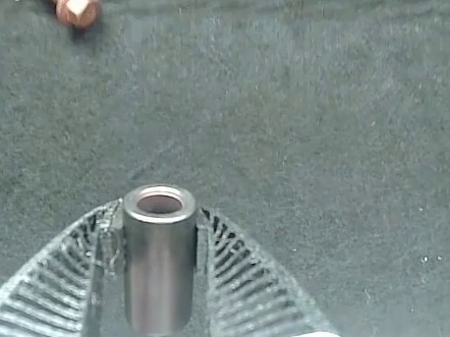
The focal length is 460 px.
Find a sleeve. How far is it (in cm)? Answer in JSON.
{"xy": [159, 278], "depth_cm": 12.0}
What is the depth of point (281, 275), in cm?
9.8
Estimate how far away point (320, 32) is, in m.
0.207
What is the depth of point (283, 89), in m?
0.204
